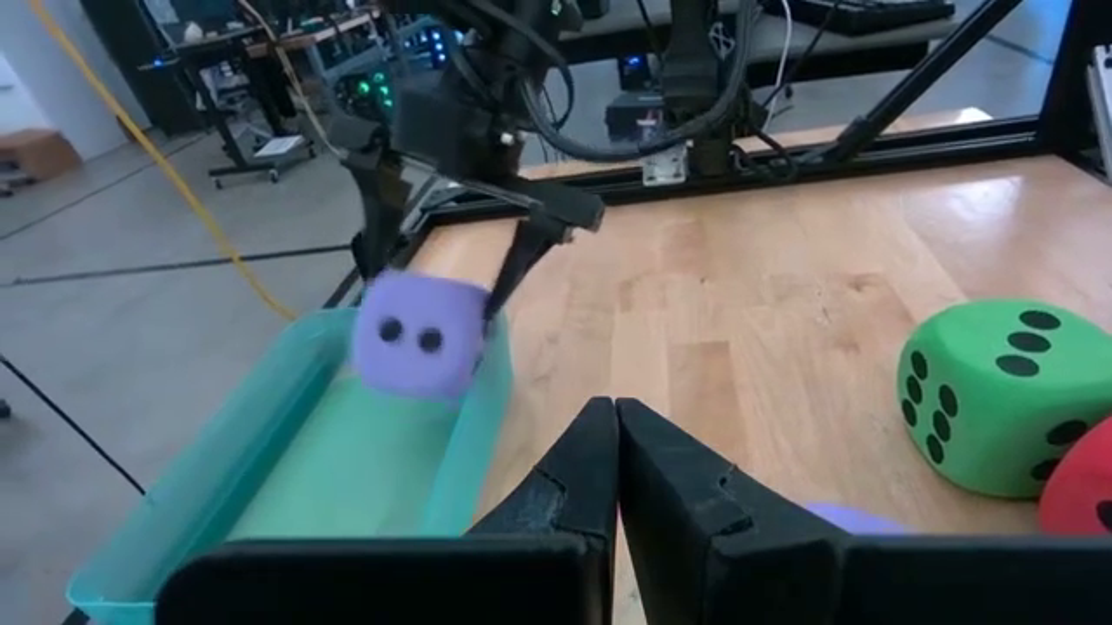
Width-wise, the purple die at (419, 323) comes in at 80 mm.
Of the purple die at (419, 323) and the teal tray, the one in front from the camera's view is the purple die.
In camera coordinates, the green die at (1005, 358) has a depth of 274 mm.
